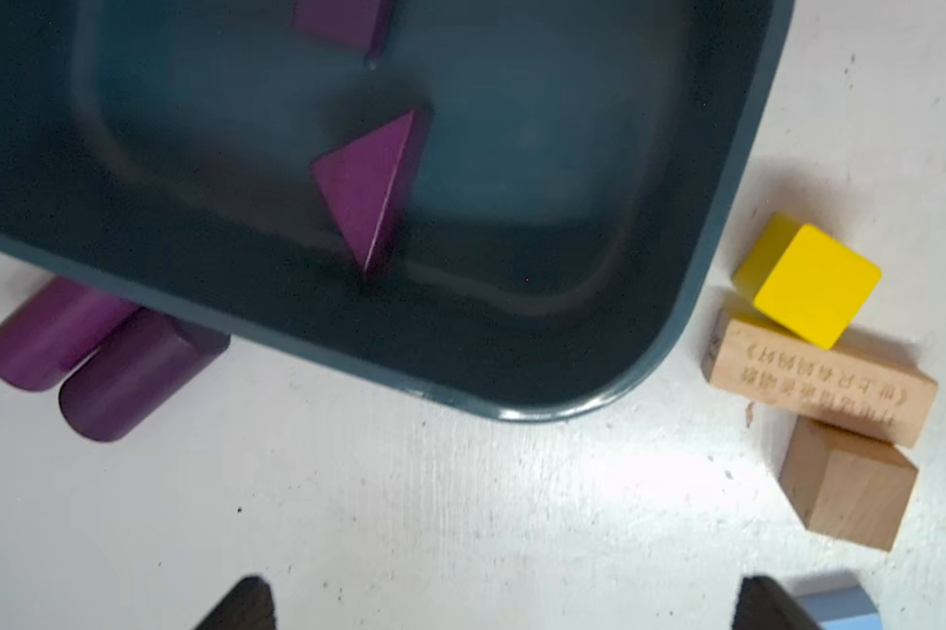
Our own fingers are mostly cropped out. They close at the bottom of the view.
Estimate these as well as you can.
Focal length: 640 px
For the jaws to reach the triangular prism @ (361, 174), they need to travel 5 centimetres to the left, 1 centimetre up and 14 centimetres forward.
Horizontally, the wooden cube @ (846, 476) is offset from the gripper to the right.
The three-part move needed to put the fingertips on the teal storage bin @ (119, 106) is 15 centimetres to the left, 2 centimetres up and 18 centimetres forward.
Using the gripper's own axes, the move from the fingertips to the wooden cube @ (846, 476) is 11 centimetres to the right, 7 centimetres down and 10 centimetres forward.
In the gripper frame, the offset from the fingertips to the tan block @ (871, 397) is 13 centimetres to the right, 5 centimetres down and 12 centimetres forward.
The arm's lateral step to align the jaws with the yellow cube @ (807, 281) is 10 centimetres to the right.
